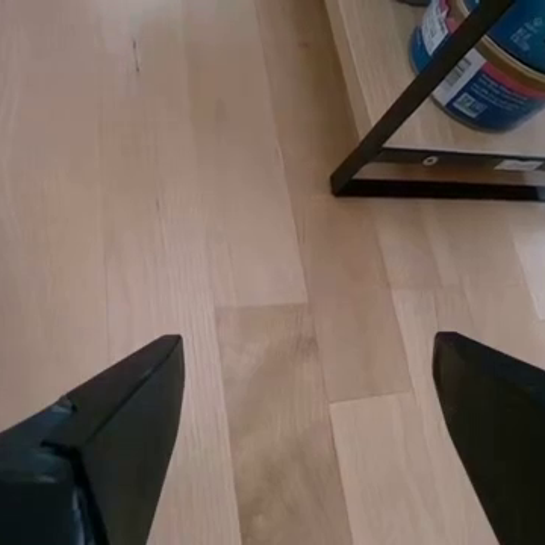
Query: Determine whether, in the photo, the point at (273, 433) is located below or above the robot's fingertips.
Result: below
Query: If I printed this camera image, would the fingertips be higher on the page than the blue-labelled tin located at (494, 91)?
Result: no
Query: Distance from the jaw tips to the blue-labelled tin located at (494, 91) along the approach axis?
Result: 151 mm
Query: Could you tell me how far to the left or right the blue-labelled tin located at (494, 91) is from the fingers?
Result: 99 mm to the right
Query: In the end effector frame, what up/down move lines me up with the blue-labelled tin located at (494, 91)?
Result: 54 mm up
